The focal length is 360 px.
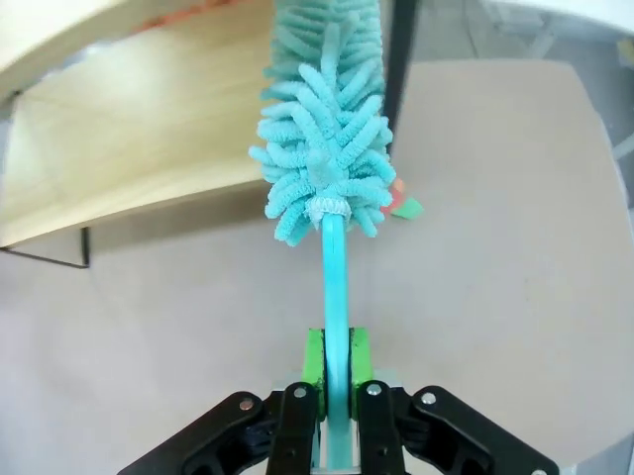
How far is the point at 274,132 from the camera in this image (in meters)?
0.14

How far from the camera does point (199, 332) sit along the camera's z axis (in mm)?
412

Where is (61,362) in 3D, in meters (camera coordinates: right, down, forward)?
(-0.377, 0.175, 0.420)

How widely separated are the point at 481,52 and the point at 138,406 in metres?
1.73

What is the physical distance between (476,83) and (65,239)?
0.64 metres

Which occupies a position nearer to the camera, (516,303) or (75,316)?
(516,303)

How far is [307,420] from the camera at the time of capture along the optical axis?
0.297ft

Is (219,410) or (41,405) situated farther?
(41,405)

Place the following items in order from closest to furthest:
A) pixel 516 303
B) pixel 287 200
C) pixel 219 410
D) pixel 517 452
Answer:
pixel 517 452, pixel 219 410, pixel 287 200, pixel 516 303

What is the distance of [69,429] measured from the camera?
1.323 ft

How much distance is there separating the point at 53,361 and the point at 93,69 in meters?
0.42

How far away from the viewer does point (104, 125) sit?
28.6 cm

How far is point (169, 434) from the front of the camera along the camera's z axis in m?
0.39

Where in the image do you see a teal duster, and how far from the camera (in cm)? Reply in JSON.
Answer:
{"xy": [322, 148], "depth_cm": 13.3}

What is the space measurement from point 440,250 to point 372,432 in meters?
0.35

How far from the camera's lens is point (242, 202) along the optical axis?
0.43 metres

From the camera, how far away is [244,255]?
16.58 inches

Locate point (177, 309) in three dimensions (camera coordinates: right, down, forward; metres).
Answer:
(-0.170, 0.080, 0.418)
